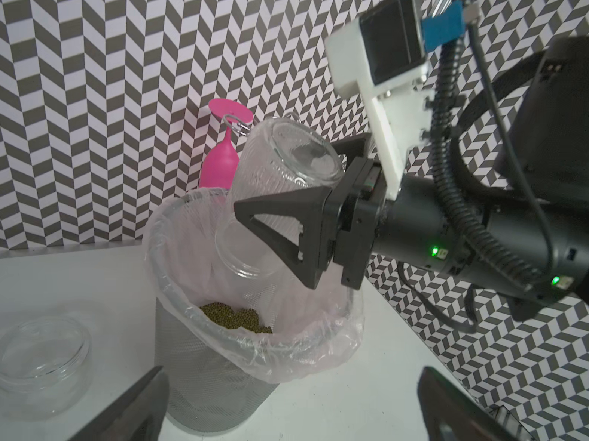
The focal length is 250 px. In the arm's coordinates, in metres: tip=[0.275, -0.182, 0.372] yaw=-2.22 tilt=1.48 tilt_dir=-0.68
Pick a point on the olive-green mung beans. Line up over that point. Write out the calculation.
Olive-green mung beans: at (234, 316)
Spot straight below the gripper: below the image
Gap right in the image ≈ 0.023 m
Gap up in the image ≈ 0.237 m
Image right, in the arm's axes = (cos(yaw), sin(yaw)) = (cos(-2.22), sin(-2.22)) = (-0.605, -0.797)
Image up, in the arm's axes = (-sin(yaw), cos(yaw)) = (0.797, -0.605)
Move = gap right · image right + gap up · image up = 0.023 · (-0.605, -0.797) + 0.237 · (0.797, -0.605) = (0.175, -0.162) m
Target = tip + move = (0.275, -0.182) + (0.175, -0.162) = (0.450, -0.344) m
Length of the move = √(0.175² + (-0.162)²) = 0.238 m
Lined up to begin with (within 0.02 m)? 0.238 ≥ 0.02, so no
